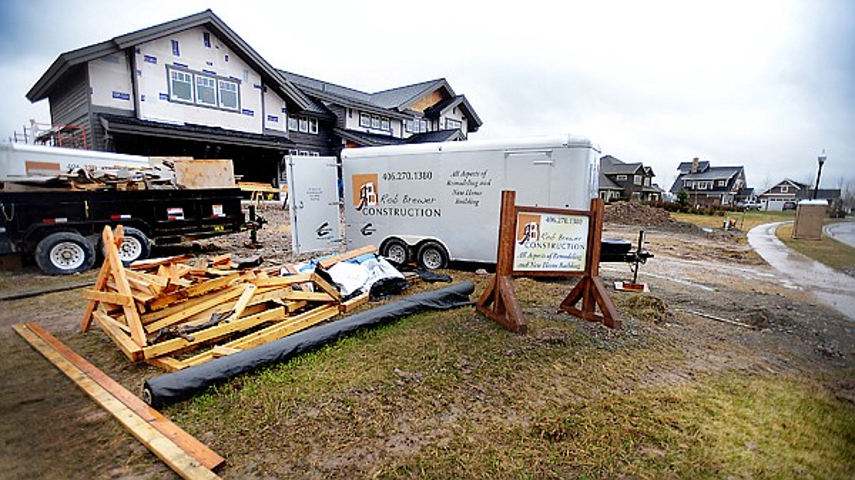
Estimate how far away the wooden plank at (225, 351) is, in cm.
417.2
